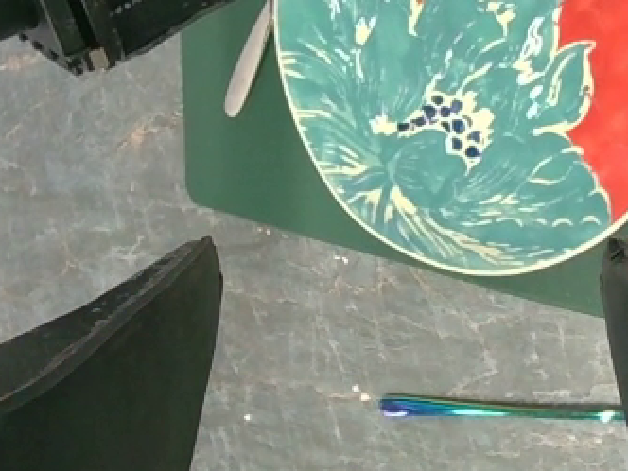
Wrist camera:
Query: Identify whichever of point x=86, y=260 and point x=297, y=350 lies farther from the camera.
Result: point x=86, y=260
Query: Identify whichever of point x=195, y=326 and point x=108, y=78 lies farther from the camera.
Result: point x=108, y=78
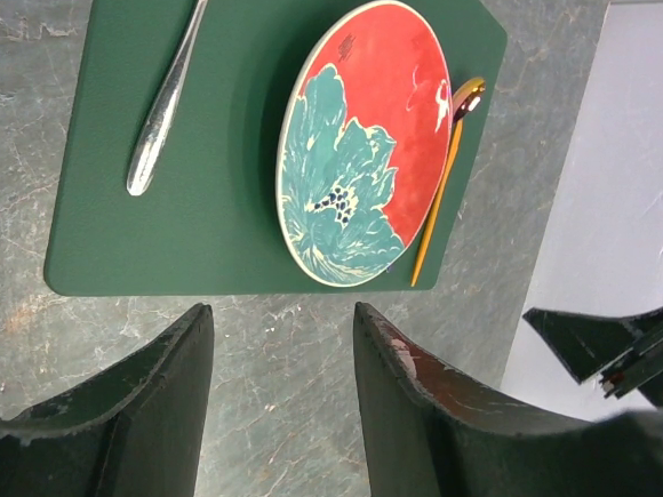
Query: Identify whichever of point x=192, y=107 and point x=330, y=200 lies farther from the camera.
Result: point x=330, y=200
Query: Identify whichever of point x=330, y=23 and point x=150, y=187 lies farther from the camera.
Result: point x=330, y=23
